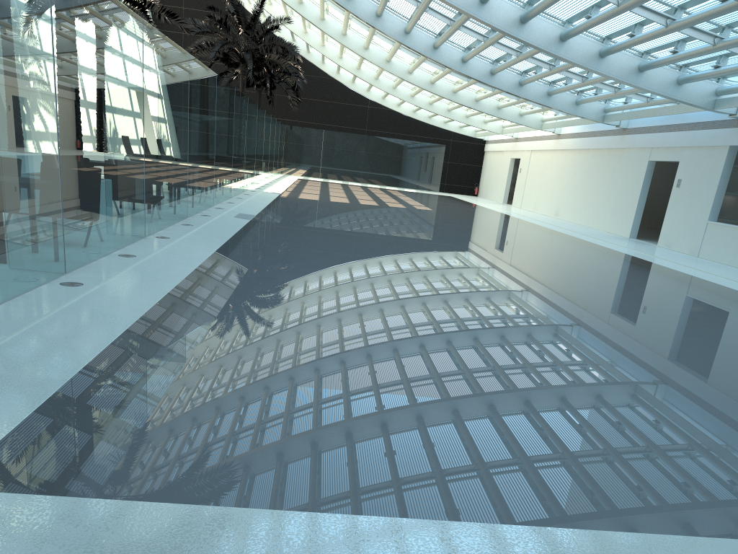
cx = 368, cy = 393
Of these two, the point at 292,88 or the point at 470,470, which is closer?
the point at 470,470

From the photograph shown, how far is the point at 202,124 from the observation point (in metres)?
12.0

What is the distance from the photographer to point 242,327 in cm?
513

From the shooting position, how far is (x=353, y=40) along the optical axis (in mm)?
24039

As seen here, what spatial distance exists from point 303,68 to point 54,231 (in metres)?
34.4

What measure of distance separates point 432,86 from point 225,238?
18.5 meters

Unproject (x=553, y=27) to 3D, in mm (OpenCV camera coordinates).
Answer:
(3965, -7850, 13479)

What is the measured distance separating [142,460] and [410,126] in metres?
37.9

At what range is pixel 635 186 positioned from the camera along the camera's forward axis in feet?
63.1

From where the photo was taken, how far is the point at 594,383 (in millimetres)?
4772

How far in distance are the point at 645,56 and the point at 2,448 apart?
1550cm

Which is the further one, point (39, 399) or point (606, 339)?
point (606, 339)

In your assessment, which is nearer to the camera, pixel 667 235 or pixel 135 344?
pixel 135 344

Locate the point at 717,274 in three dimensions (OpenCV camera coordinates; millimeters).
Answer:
(6952, -2383, 12536)

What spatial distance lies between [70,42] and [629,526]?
609 centimetres

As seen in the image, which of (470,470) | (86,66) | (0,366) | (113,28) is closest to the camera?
(470,470)

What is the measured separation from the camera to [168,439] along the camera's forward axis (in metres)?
3.08

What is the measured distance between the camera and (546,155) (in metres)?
27.3

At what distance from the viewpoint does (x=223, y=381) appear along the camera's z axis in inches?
154

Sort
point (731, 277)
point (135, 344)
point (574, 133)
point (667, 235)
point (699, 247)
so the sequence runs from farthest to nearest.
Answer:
1. point (574, 133)
2. point (667, 235)
3. point (699, 247)
4. point (731, 277)
5. point (135, 344)

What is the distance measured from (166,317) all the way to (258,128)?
1879 centimetres

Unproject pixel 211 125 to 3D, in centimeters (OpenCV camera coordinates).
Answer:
(-323, -550, 1290)

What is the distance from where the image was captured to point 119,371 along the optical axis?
152 inches
